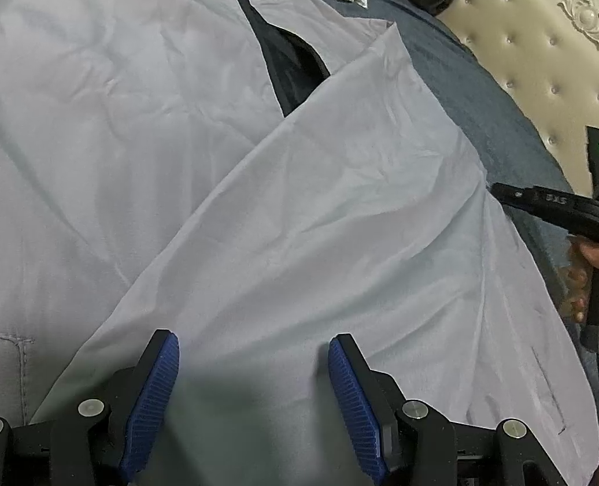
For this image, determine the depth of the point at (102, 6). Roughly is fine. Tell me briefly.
About 0.14m from the camera.
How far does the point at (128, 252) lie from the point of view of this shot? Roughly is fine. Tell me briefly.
The camera is 0.11m from the point at (128, 252).
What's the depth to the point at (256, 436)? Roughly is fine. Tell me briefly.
The point at (256, 436) sits about 0.10m away.
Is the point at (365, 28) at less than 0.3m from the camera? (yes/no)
No
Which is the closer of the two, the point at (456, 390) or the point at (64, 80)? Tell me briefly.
That's the point at (64, 80).
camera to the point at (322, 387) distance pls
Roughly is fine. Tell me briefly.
Estimated at 0.12m.
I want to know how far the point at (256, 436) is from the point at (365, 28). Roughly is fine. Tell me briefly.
Straight line: 0.42m.
